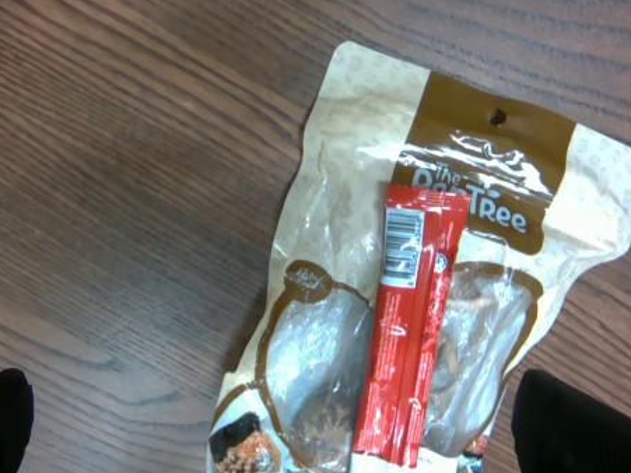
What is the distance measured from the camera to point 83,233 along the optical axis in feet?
0.718

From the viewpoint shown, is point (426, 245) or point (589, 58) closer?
point (426, 245)

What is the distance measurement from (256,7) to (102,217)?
124mm

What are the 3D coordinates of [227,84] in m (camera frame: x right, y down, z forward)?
(-0.041, -0.071, 0.208)

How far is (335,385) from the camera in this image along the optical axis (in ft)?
0.735

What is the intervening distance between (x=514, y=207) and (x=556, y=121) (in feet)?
0.149

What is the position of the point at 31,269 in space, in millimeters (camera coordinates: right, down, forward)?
(-148, 17, 222)

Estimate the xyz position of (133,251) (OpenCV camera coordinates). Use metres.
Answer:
(-0.093, 0.008, 0.223)

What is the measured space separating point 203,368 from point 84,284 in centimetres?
7.7

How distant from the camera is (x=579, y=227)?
21.2 cm

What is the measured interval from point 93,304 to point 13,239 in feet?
0.172

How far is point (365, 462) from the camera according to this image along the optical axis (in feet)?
0.699

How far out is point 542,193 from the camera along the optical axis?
20.8 cm

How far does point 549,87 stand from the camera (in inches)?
8.59

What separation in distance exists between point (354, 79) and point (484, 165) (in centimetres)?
6.9

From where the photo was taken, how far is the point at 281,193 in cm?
22.1

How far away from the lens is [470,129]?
20.6 centimetres

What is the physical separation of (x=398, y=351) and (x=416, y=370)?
0.46 inches

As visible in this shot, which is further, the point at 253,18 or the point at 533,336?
the point at 533,336

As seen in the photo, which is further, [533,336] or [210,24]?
[533,336]

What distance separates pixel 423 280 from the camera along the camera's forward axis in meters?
0.196
